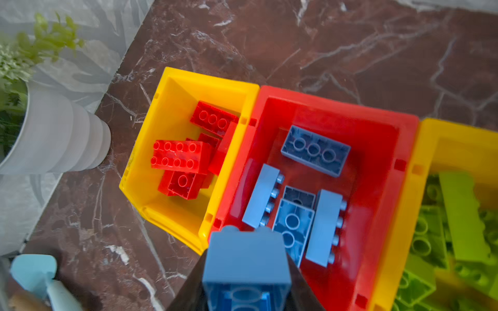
### At what distance from the camera does the blue lego near 322,153 appear?
[1] 18.2 centimeters
[2] 12.3 centimeters
[3] 27.0 centimeters
[4] 8.3 centimeters
1

### How far off is the potted plant near 54,137 from whoever took this picture?
[1] 11.7 centimeters
[2] 23.9 centimeters
2

### Longest visible extent of the blue lego near 322,153?
[1] 3.9 centimeters
[2] 6.3 centimeters
2

### How far from the potted plant near 54,137 is the red container near 377,132?
[1] 37.8 centimeters
[2] 68.2 centimeters
1

